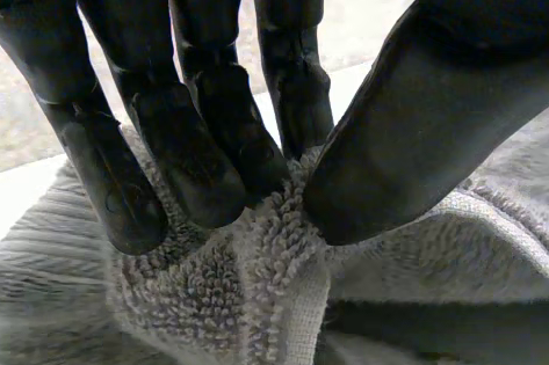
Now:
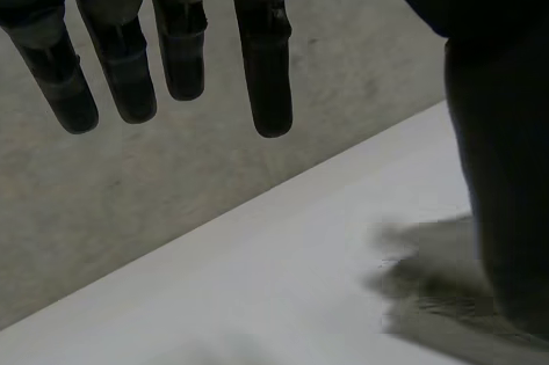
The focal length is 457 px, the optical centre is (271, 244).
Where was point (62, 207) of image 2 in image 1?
out of view
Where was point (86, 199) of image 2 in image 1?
[9, 92]
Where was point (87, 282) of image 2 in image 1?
[3, 169]
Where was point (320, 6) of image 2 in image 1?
out of view
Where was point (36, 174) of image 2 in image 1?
out of view
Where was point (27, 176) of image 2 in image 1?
out of view
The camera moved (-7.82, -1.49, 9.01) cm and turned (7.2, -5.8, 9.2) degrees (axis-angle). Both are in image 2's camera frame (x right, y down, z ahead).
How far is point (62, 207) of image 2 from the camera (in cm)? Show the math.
Match in image 1: out of view, so can't triangulate
Estimated depth: about 54.9 cm
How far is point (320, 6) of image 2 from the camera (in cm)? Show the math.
Match in image 1: out of view, so can't triangulate
Estimated depth: about 65.4 cm
